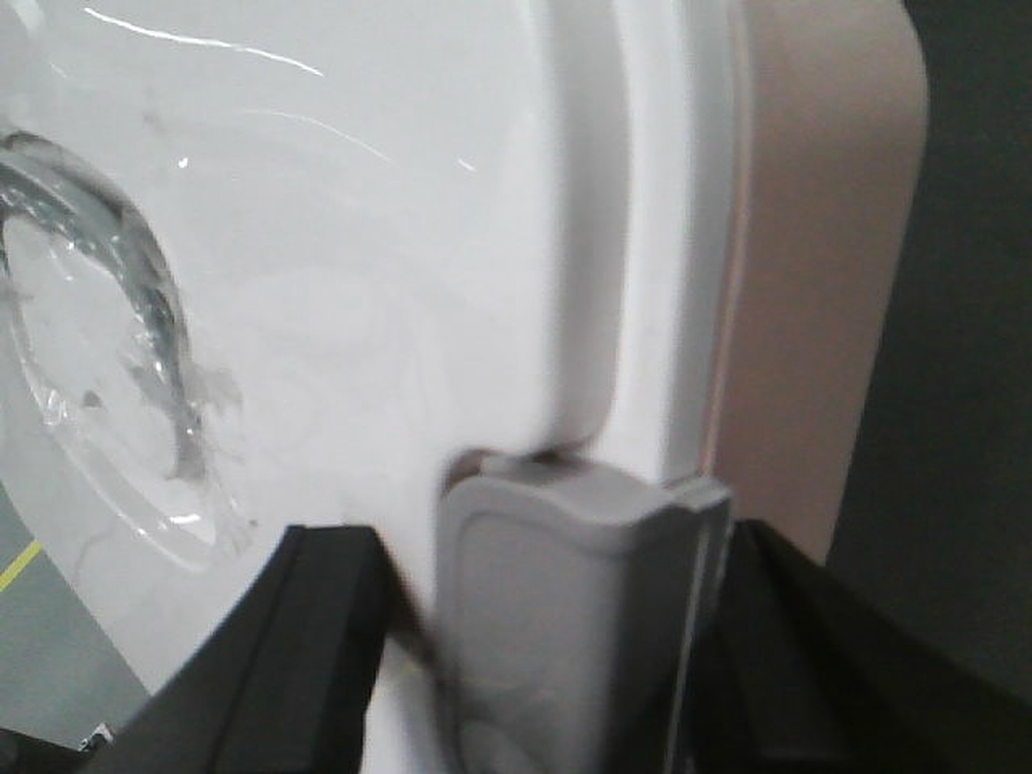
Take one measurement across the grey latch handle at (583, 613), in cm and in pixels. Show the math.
Physical size ≈ 3.3 cm
Edge pixels: (436, 611), (710, 616)
Apparent size = √((710 − 436)² + (616 − 611)²) = 274 px
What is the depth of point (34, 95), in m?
0.144
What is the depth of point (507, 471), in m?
0.088
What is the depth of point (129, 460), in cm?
17.7
